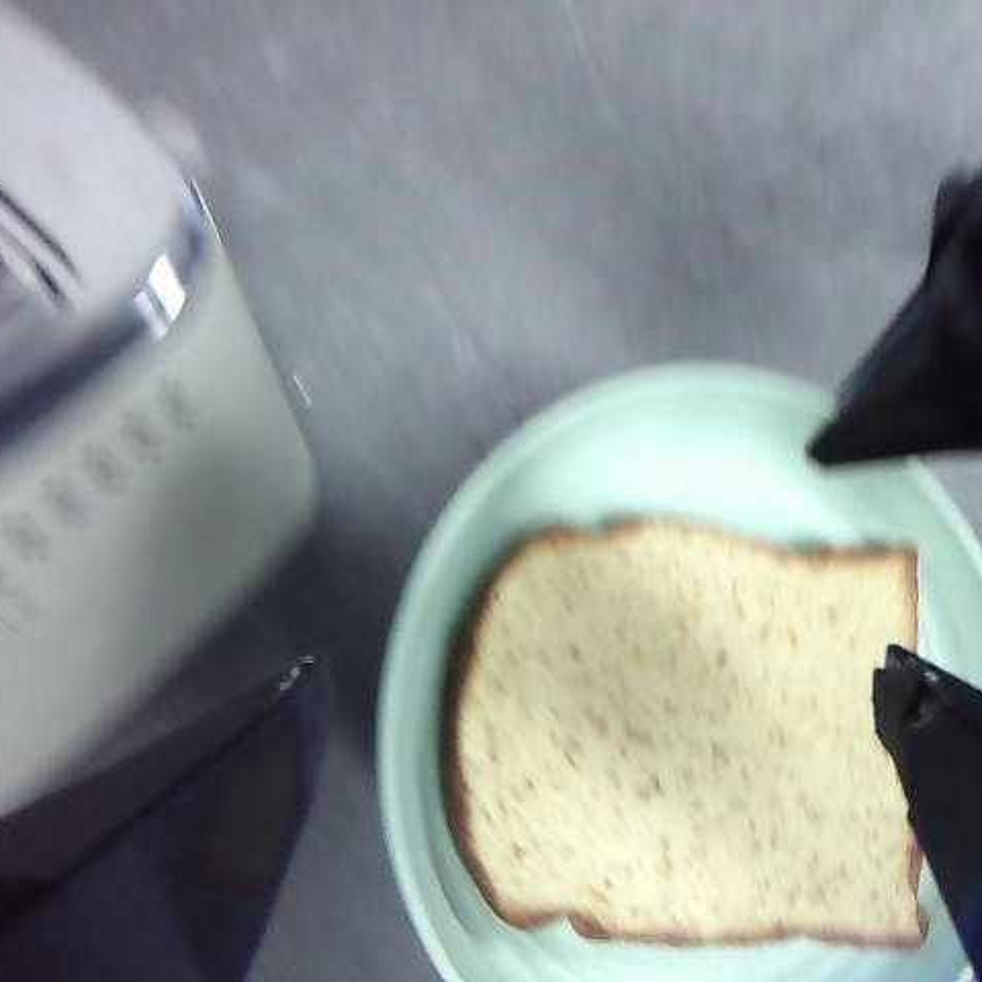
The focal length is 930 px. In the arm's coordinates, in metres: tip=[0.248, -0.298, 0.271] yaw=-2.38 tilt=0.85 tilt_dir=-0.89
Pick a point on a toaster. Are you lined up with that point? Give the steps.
Toaster: pixel (125, 479)
Spot straight below the gripper: (553, 877)
Offset right in the picture ≈ -0.131 m
Offset up in the picture ≈ 0.094 m
Picture right, in the arm's axes = (cos(yaw), sin(yaw)) = (cos(-2.38), sin(-2.38)) = (-0.724, -0.690)
Picture up, in the arm's axes = (-sin(yaw), cos(yaw)) = (0.690, -0.724)
Move = offset right · picture right + offset up · picture up = -0.131 · (-0.724, -0.690) + 0.094 · (0.690, -0.724) = (0.160, 0.022) m
New position = tip + move = (0.248, -0.298) + (0.160, 0.022) = (0.408, -0.276) m
Length of the move = √(0.160² + 0.022²) = 0.162 m
Lined up (within 0.02 m)? 0.162 ≥ 0.02, so no
